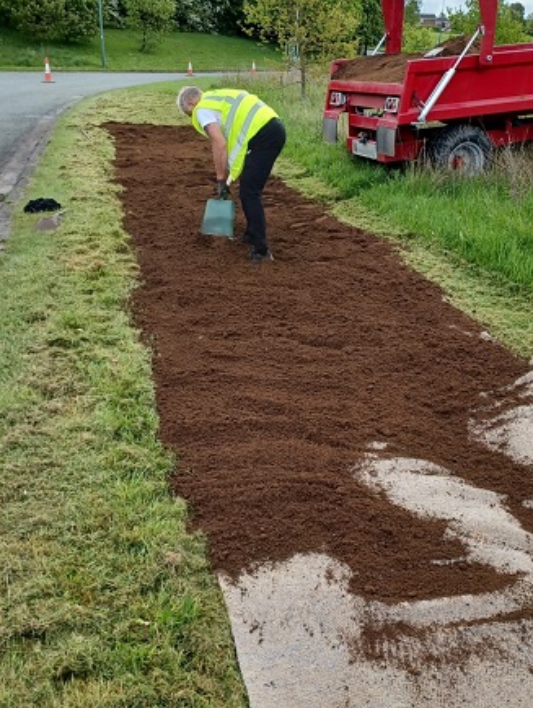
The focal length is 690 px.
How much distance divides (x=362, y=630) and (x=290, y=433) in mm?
1163

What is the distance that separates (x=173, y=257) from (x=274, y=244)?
2.98 ft

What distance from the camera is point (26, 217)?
6.39 m

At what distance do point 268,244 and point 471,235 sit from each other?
5.33ft

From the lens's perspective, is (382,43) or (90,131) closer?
(382,43)

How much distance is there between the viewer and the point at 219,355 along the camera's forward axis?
12.6ft

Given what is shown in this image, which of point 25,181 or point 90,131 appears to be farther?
point 90,131

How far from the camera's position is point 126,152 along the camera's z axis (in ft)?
31.3

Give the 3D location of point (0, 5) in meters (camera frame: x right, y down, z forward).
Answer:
(-14.43, -18.91, 39.95)

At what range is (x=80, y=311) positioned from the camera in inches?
169

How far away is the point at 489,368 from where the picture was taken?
12.3 ft

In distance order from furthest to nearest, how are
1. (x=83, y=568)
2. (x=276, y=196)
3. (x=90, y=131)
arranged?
(x=90, y=131)
(x=276, y=196)
(x=83, y=568)

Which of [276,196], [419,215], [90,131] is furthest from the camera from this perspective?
[90,131]

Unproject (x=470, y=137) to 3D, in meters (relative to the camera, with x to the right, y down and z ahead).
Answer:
(2.09, -2.21, 7.23)

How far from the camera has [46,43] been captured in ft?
134

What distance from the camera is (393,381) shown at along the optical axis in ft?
11.8

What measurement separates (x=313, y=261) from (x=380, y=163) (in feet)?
9.45

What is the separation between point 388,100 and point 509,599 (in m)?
5.76

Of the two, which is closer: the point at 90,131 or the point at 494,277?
the point at 494,277

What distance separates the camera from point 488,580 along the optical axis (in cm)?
219

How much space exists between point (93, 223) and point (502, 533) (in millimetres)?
4717

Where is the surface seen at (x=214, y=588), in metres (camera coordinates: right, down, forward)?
(-0.17, 0.75, 2.19)

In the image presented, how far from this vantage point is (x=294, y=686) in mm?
1828
